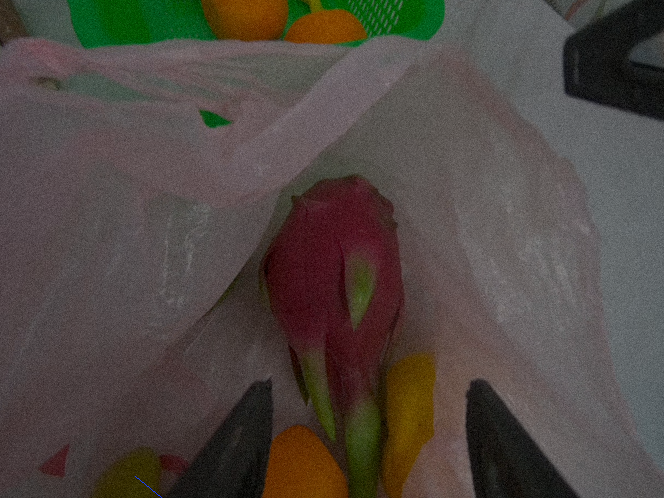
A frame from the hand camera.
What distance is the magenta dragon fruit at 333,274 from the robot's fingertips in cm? 10.5 cm
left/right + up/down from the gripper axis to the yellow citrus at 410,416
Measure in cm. right: 2.2 cm, down: 9.0 cm
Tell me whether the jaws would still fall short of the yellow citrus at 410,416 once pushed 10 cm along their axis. nope
